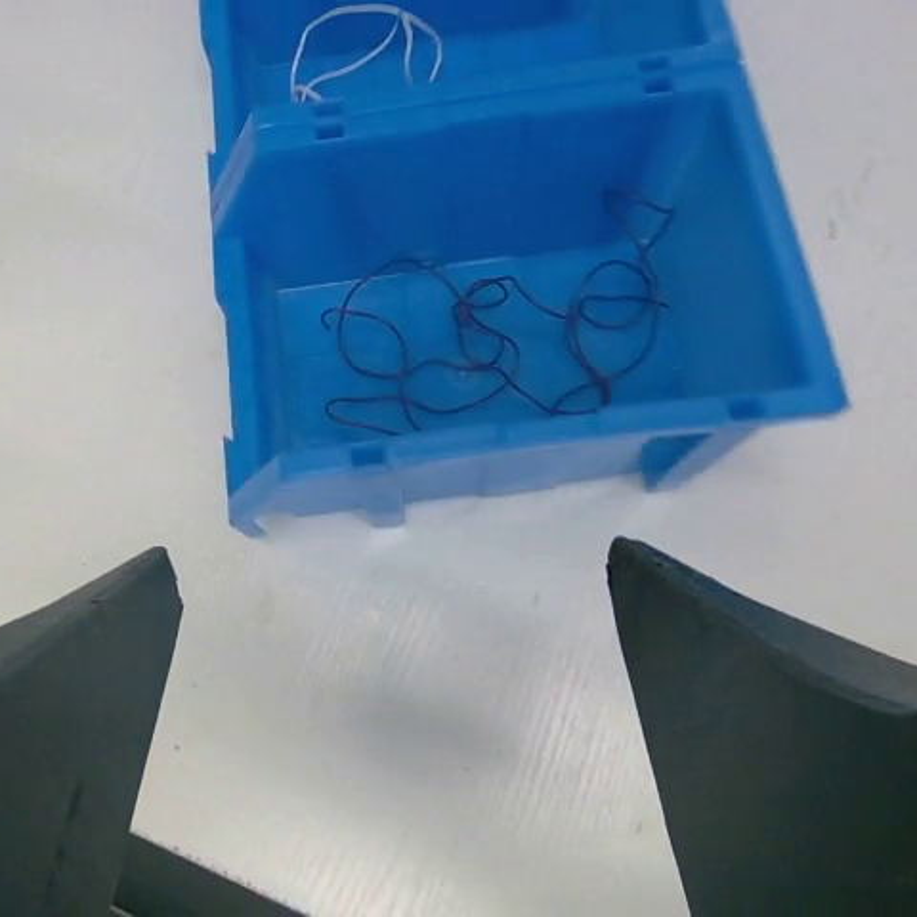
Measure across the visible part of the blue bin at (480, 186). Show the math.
True size ≈ 24.2 cm
Edge pixels: (218, 296), (787, 212)
Apparent size = √((787 − 218)² + (296 − 212)²) = 575 px
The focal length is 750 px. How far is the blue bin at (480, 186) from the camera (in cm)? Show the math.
Distance from the camera = focal length × true size ÷ apparent size = 750 × 24.2 ÷ 575 = 31.6 cm
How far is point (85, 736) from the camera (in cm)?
10.3
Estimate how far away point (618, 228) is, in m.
0.380
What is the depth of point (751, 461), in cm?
36.9
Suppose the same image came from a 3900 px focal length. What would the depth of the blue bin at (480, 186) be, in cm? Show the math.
Distance from the camera = focal length × true size ÷ apparent size = 3900 × 24.2 ÷ 575 = 164.1 cm
